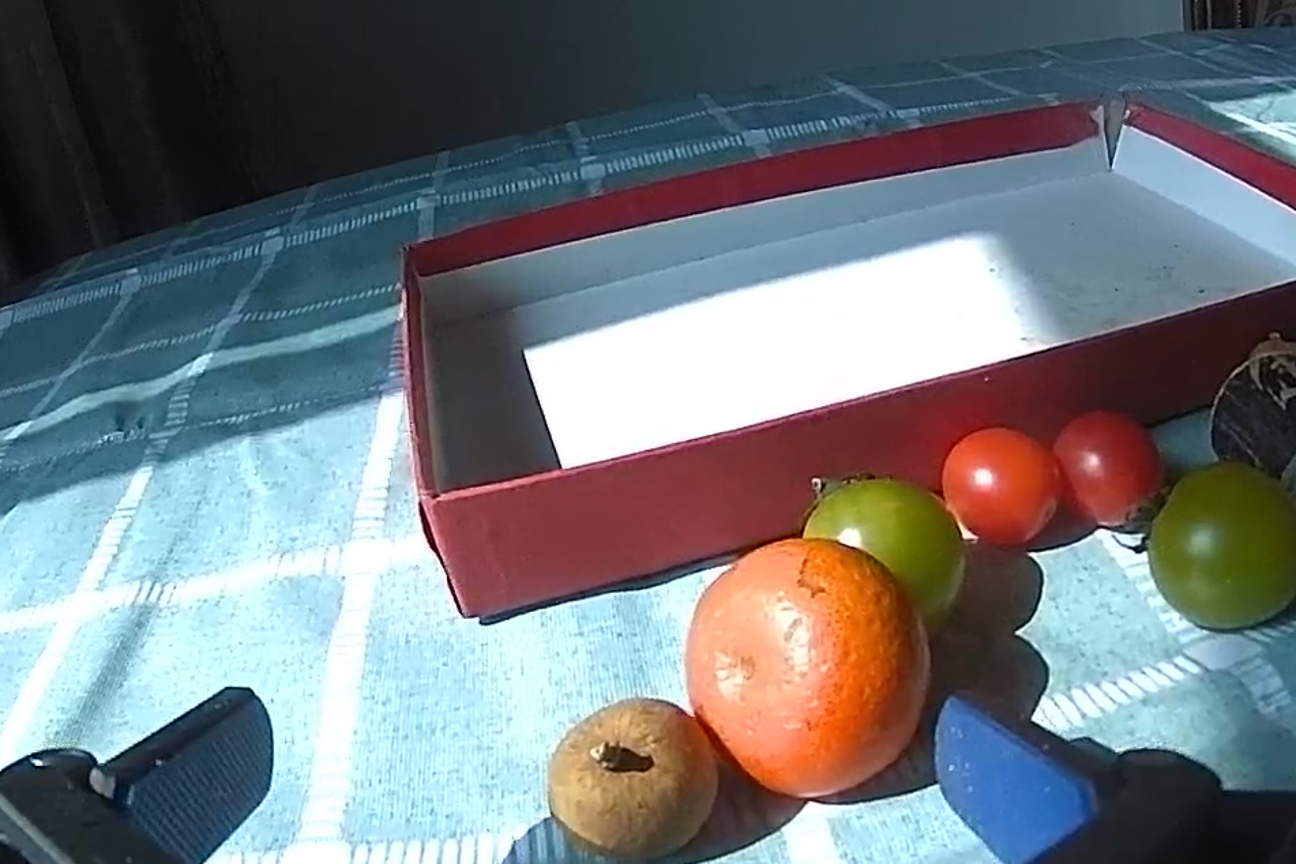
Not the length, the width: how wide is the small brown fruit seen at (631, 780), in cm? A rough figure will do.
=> 3 centimetres
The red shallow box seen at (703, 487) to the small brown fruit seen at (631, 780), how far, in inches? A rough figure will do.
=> 3 inches
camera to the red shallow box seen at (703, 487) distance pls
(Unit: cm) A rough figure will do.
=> 22 centimetres
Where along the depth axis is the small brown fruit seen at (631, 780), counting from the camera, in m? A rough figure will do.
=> 0.16 metres
